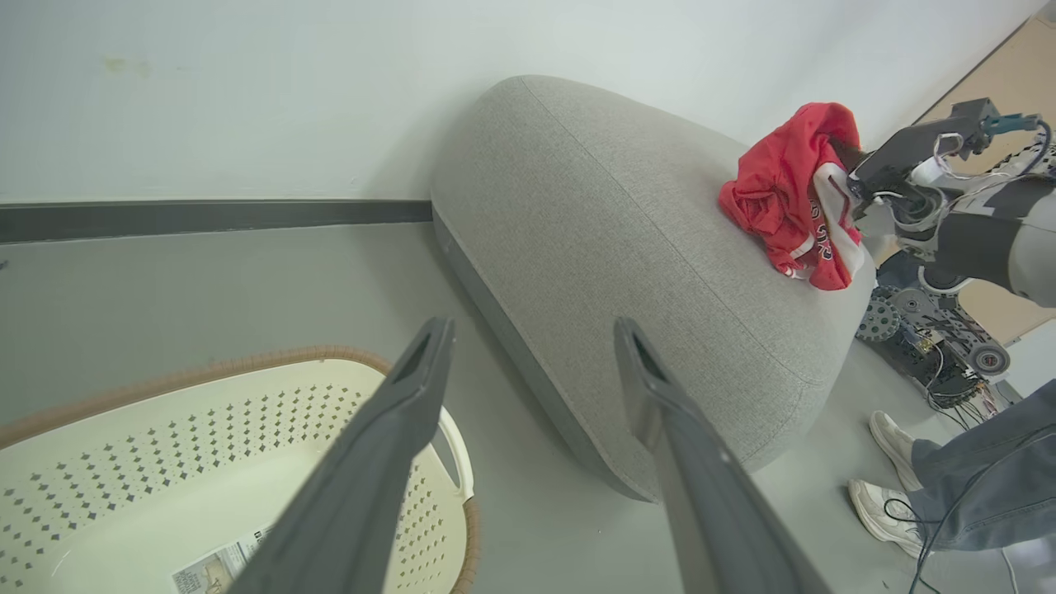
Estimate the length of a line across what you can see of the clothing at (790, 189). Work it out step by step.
Physical size ≈ 16.1 cm
Endpoints: (787, 122), (794, 276)
Size in pixels = √((794 - 787)² + (276 - 122)²) = 154 px
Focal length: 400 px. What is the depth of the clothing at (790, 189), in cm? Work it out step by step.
Depth = focal length · physical size / size in pixels = 400 · 16.1 / 154 = 41.8 cm
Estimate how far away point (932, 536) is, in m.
0.760
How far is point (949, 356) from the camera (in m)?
1.424
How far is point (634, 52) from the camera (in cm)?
65.1
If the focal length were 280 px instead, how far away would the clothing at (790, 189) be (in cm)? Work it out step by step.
Depth = focal length · physical size / size in pixels = 280 · 16.1 / 154 = 29.3 cm
